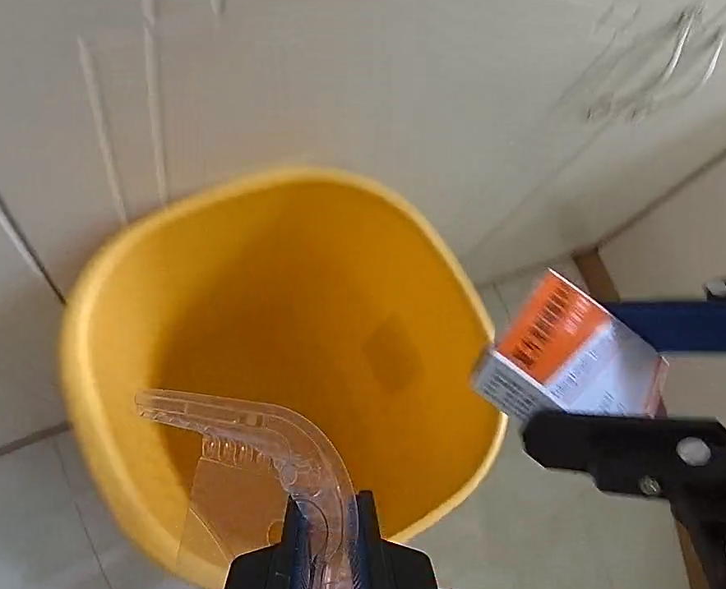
How far is the point at (175, 131) from me, looking through this camera? Answer in centimetres. Roughly is fine. Write numbers in words. Answer: Twenty-two centimetres
Please identify which of the point at (439, 510) and the point at (141, 29) is nearest the camera. Answer: The point at (141, 29)
distance from camera to the point at (125, 71)? Answer in centimetres. Roughly is fine. Write numbers in words. Answer: Seventeen centimetres
